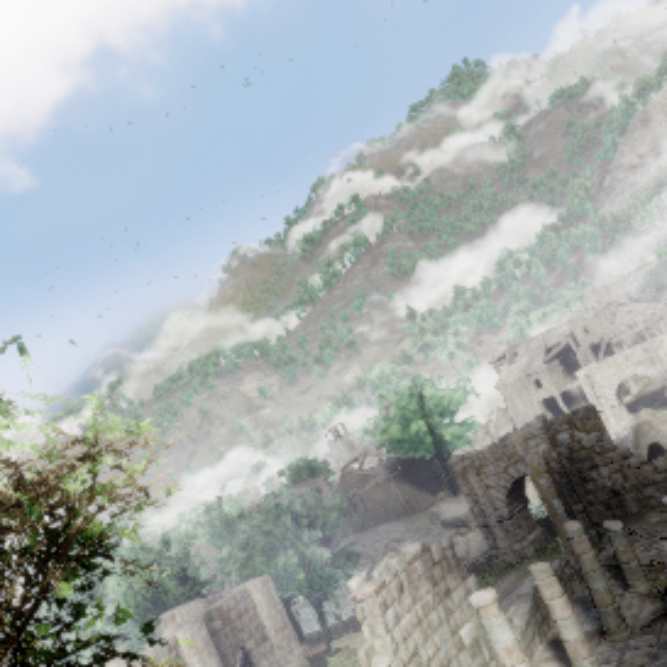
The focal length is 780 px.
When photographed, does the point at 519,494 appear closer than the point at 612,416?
Yes

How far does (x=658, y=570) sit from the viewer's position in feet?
85.8

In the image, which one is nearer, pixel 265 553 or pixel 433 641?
pixel 433 641

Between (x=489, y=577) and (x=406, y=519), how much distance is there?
4109cm

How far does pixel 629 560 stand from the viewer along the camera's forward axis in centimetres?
2495

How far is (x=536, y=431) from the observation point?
3108 cm

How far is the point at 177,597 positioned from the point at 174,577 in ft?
3.68

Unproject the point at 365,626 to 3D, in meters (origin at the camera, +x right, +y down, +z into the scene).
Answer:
(0.67, 6.75, 17.34)

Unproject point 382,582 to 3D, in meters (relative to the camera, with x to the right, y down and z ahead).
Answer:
(1.07, 5.86, 17.79)

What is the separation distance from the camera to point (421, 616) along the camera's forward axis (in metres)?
18.5

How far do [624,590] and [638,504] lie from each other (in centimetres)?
502

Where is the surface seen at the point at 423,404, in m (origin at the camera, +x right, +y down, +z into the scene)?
(8.65, 7.67, 79.65)

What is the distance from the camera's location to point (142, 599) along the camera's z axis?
3969 centimetres

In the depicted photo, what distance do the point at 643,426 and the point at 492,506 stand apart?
18.0 m

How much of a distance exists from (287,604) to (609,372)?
36931mm

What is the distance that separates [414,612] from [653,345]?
180 ft

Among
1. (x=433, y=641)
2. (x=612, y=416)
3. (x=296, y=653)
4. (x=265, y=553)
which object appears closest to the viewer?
(x=433, y=641)

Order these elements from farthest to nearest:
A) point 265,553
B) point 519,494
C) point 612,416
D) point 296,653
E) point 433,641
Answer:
1. point 612,416
2. point 519,494
3. point 265,553
4. point 296,653
5. point 433,641

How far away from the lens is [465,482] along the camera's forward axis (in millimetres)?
43051

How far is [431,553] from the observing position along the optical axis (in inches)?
794

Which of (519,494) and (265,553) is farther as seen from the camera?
(519,494)

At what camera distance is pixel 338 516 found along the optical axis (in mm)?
40982

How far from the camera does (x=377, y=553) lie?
75791 millimetres
